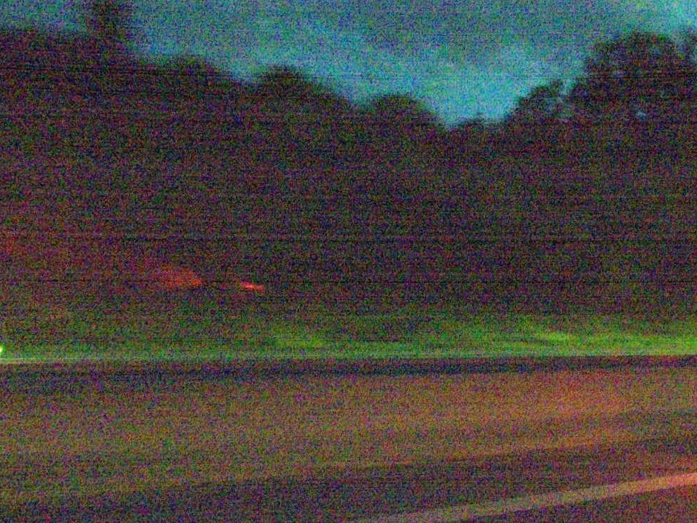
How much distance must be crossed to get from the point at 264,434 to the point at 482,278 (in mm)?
28016

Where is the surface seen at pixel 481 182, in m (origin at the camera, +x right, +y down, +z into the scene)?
(9.24, -5.28, 47.99)

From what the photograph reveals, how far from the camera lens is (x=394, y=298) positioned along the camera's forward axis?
32.2 m

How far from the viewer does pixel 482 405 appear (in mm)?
7136

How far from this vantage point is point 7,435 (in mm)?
5634

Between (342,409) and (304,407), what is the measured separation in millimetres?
362

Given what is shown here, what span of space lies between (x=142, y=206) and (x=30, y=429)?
2934 centimetres

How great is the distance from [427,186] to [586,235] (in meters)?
9.92

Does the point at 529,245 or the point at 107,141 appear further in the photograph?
the point at 107,141

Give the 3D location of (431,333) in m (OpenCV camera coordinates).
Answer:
(3.62, 3.00, 30.11)

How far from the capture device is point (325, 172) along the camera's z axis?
4286 centimetres

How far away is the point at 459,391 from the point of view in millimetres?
7084

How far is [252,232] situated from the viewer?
100ft

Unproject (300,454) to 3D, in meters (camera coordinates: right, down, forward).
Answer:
(-0.42, 1.66, 6.29)

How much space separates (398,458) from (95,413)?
8.63 feet

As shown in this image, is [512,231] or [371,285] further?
[512,231]

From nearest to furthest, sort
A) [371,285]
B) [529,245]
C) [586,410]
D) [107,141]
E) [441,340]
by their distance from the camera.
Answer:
[586,410] < [441,340] < [371,285] < [529,245] < [107,141]

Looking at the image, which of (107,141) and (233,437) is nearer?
(233,437)

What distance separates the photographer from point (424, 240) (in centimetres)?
3822

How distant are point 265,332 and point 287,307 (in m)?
2.26

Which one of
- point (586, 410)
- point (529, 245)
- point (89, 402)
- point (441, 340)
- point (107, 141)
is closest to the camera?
point (89, 402)

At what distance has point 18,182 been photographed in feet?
110

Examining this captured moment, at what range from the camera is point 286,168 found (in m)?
41.6
